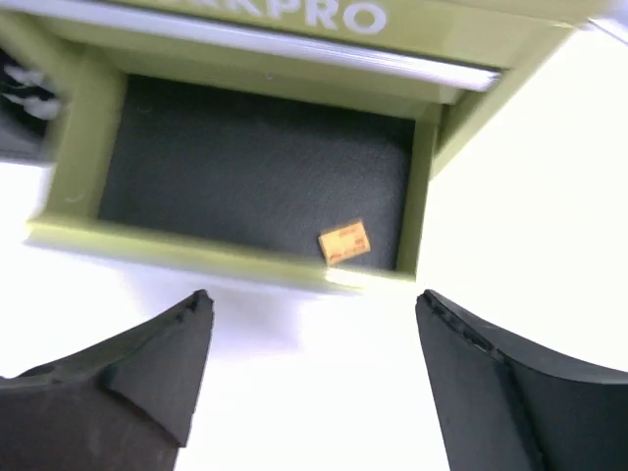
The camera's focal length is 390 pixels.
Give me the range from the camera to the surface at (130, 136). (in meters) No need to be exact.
About 0.29 metres

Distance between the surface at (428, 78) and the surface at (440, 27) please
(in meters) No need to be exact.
About 0.03 metres

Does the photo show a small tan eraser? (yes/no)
Yes

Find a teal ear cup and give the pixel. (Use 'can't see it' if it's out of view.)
can't see it

